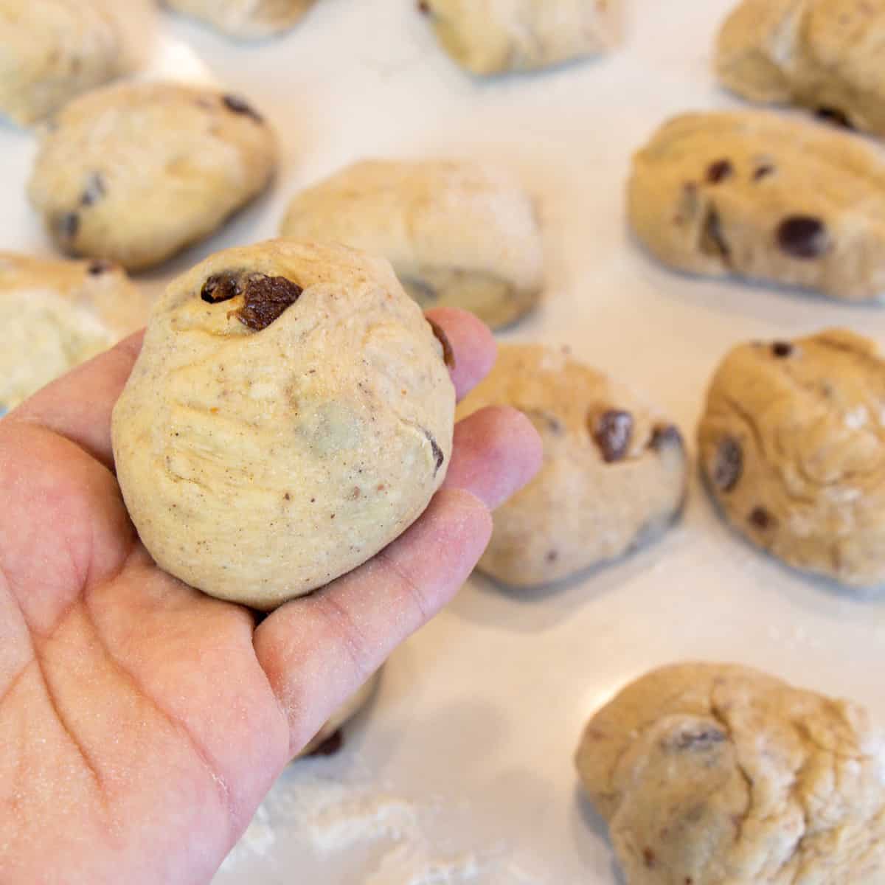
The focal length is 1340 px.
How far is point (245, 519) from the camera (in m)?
0.23
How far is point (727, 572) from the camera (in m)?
0.32
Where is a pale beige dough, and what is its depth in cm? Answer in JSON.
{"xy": [282, 420], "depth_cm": 22.4}
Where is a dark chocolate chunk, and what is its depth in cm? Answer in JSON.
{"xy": [266, 300], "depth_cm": 22.9}
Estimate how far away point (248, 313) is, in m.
0.23
